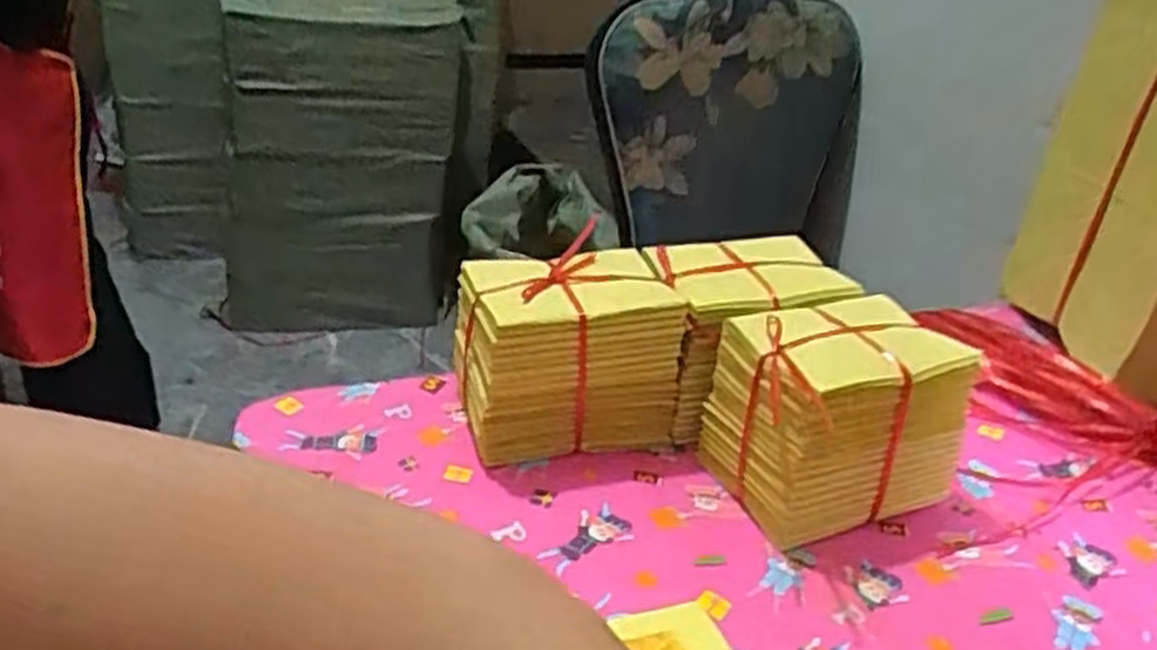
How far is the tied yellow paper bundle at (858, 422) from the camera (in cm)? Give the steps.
Endpoints: (701, 417), (966, 417)
Physical size: about 21.0 cm
Size in pixels = 966 - 701 = 265 px
Focal length: about 930 px
Depth = focal length * physical size / size in pixels = 930 * 21.0 / 265 = 73.7 cm
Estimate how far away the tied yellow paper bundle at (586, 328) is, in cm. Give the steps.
Endpoints: (589, 219), (589, 451)
Physical size: about 19.4 cm
Size in pixels = 451 - 219 = 232 px
Depth = focal length * physical size / size in pixels = 930 * 19.4 / 232 = 77.8 cm
